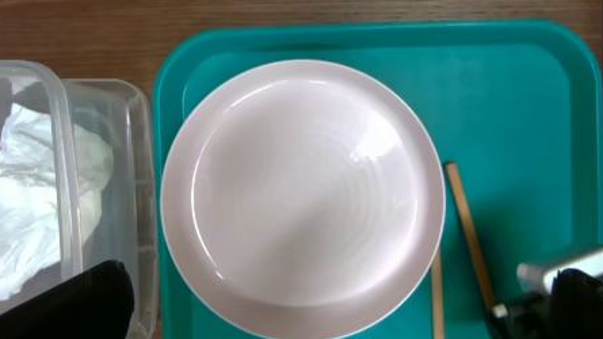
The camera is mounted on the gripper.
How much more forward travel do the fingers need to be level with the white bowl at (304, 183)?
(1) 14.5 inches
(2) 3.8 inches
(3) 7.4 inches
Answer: (3) 7.4 inches
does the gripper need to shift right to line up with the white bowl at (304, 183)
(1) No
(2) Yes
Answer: (1) No
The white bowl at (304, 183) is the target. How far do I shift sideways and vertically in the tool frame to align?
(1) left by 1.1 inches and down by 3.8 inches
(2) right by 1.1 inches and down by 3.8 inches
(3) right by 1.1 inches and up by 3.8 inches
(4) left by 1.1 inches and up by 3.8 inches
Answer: (1) left by 1.1 inches and down by 3.8 inches
